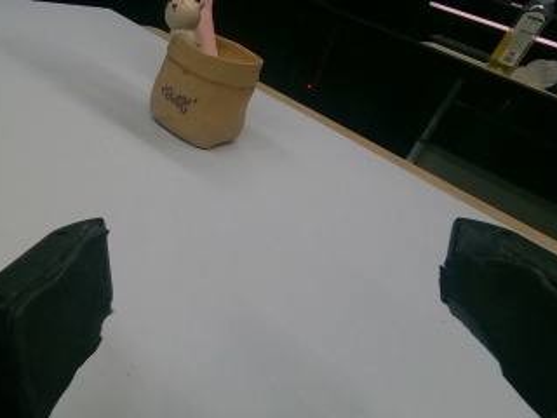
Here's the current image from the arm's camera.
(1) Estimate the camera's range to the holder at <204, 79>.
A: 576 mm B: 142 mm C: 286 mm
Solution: C: 286 mm
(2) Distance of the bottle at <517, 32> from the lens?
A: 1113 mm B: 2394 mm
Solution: A: 1113 mm
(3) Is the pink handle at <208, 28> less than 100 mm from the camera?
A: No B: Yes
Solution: A: No
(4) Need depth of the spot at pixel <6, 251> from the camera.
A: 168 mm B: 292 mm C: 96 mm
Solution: A: 168 mm
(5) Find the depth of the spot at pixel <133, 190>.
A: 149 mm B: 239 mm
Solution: B: 239 mm
